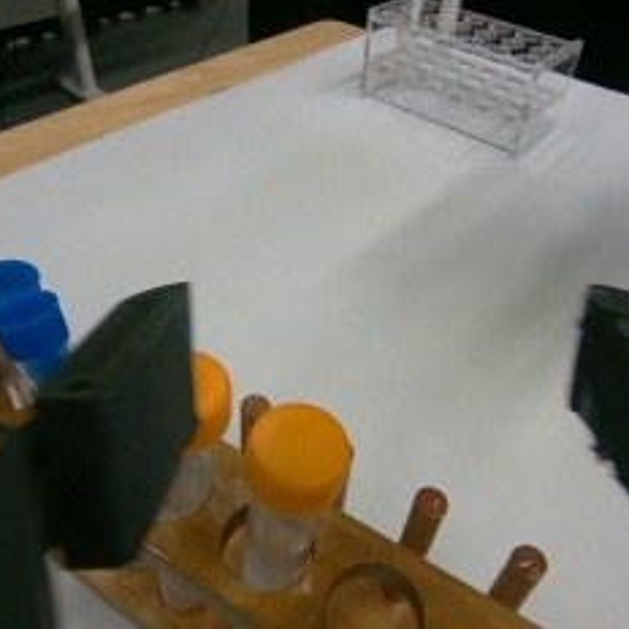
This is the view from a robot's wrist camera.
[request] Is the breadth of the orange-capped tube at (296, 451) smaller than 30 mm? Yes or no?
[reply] yes
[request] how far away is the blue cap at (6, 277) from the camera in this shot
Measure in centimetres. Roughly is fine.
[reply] Depth: 15 cm.
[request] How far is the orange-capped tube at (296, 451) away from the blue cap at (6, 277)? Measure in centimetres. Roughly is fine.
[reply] About 9 cm.
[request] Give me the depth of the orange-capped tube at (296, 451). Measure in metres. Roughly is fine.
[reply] Approximately 0.12 m.
